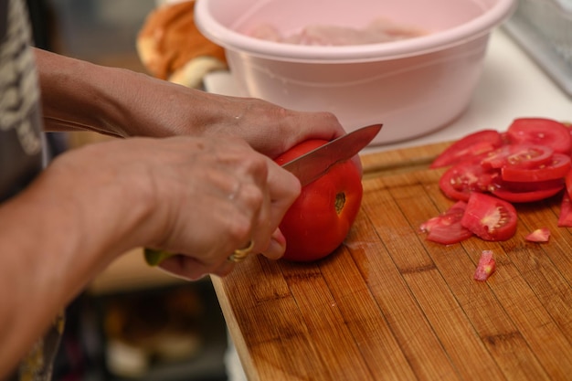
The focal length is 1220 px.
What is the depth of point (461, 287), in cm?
84.3
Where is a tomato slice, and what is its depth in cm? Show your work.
Position in the image: (518, 156)
Opposite edges: (481, 160), (553, 153)
Size in pixels = sqrt((553 - 481)^2 + (160 - 153)^2) = 72 px
Real size: about 5.4 cm
Depth = focal length * real size / size in pixels = 1220 * 5.4 / 72 = 91.5 cm
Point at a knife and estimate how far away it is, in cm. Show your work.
Position in the image: (307, 168)
Opposite edges: (146, 261), (380, 124)
Size in pixels = sqrt((380 - 146)^2 + (261 - 124)^2) = 271 px
Real size: about 18.7 cm
Depth = focal length * real size / size in pixels = 1220 * 18.7 / 271 = 84.2 cm
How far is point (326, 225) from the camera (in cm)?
84.6
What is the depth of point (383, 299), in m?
0.84
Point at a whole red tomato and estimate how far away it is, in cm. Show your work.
Position in the image: (321, 208)
Opposite edges: (305, 260), (326, 142)
Size in pixels = sqrt((326 - 305)^2 + (260 - 142)^2) = 120 px
Real size: about 8.4 cm
Depth = focal length * real size / size in pixels = 1220 * 8.4 / 120 = 85.4 cm
